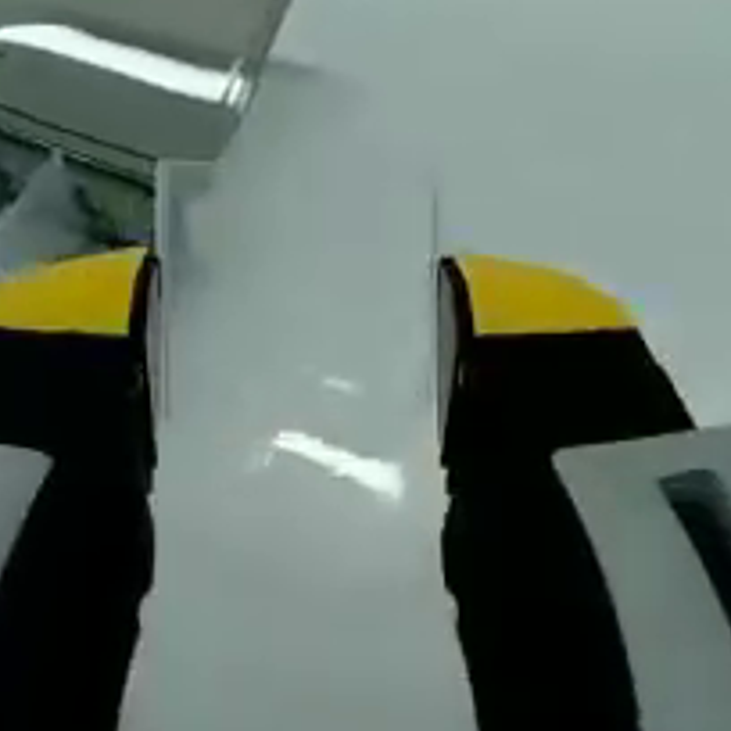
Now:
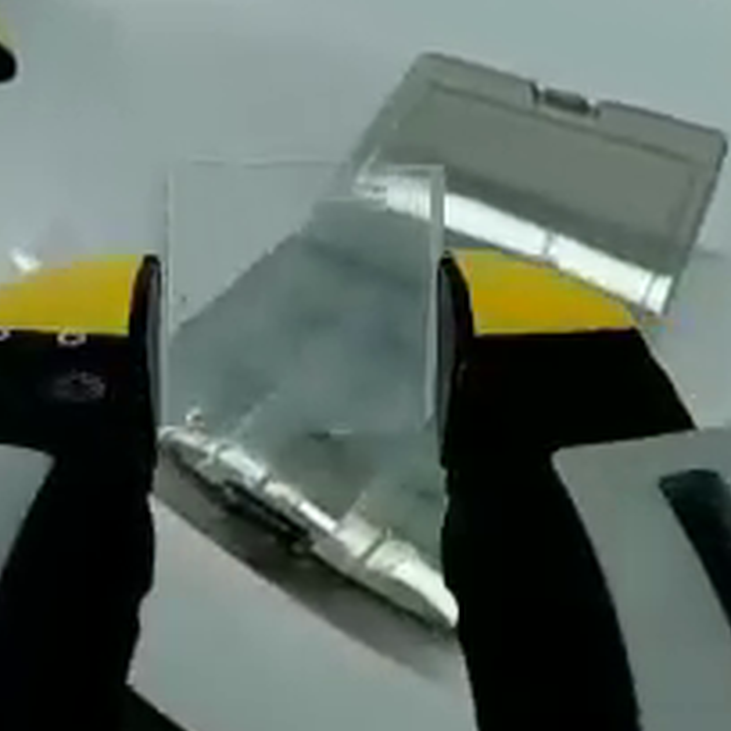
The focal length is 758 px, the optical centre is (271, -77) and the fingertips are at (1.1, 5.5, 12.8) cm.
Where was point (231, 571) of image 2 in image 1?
out of view
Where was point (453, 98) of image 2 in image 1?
out of view
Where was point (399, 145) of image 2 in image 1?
out of view
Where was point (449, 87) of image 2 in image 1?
out of view
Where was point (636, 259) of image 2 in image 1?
[215, 67]
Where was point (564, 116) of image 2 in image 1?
out of view
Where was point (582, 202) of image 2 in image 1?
[155, 24]
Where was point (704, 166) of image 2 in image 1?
out of view
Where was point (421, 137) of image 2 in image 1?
out of view
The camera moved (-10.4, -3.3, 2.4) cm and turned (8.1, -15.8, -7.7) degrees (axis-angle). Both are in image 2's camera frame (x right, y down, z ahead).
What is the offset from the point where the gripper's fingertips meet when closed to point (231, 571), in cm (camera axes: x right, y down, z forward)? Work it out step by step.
In image 1: out of view, so can't triangulate
Estimated depth ≈ 20.8 cm
Right of the camera ≈ -1.6 cm
Down from the camera ≈ 24.6 cm
Offset = (right, down, depth) - fingertips = (-1.6, 24.6, 20.8) - (1.1, 5.5, 12.8) = (-2.7, 19.1, 8.0) cm
Would the fingertips close on that exact spot? no
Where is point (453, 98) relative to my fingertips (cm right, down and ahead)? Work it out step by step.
In image 1: out of view, so can't triangulate
Estimated depth ≈ 36.0 cm
Right of the camera ≈ 9.0 cm
Down from the camera ≈ 8.6 cm
Offset = (right, down, depth) - fingertips = (9.0, 8.6, 36.0) - (1.1, 5.5, 12.8) = (7.9, 3.1, 23.2) cm
Would the fingertips close on that exact spot? no
